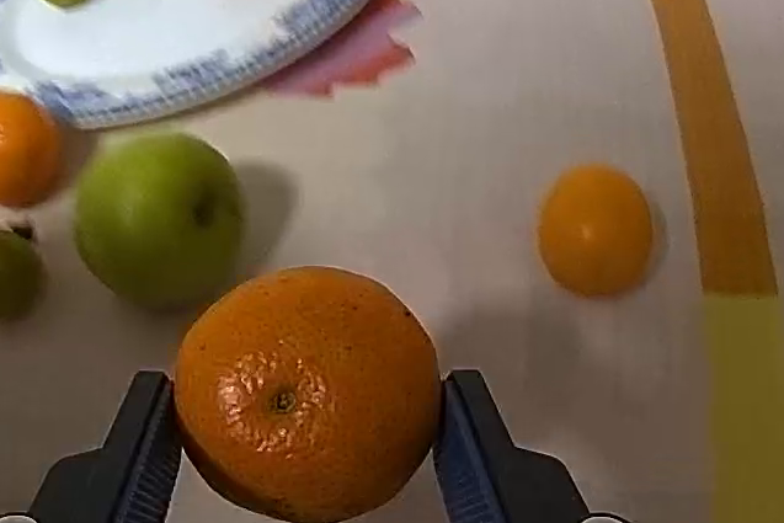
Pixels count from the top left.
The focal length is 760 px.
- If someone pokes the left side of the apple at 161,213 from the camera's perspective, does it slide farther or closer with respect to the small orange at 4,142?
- Farther
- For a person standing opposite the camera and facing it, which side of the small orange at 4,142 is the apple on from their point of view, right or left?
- Left
